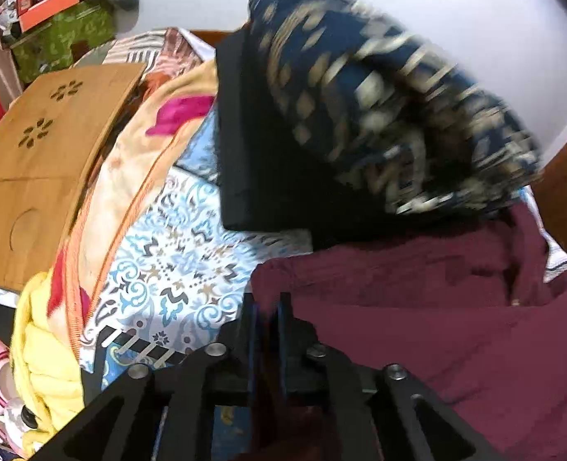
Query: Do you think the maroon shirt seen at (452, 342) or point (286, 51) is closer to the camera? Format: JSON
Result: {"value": "point (286, 51)"}
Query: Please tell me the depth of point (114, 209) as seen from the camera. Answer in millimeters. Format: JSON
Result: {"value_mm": 175}
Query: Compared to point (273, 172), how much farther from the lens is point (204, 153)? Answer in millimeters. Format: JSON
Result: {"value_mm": 63}
